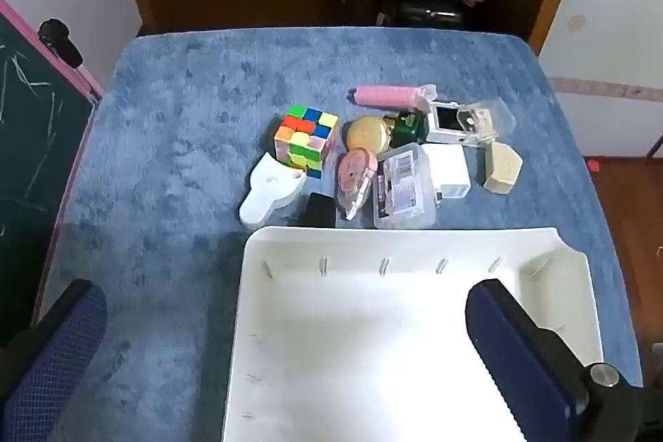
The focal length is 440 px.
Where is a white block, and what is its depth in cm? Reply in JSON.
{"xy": [448, 171], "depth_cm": 45.0}
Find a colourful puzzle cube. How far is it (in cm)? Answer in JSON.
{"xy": [306, 139], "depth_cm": 45.4}
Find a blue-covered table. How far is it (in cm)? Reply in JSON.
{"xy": [168, 182], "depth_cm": 49.4}
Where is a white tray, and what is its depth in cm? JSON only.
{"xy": [239, 394], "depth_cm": 31.0}
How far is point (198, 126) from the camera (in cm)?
54.2
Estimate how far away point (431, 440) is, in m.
0.313
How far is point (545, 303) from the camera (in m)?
0.367
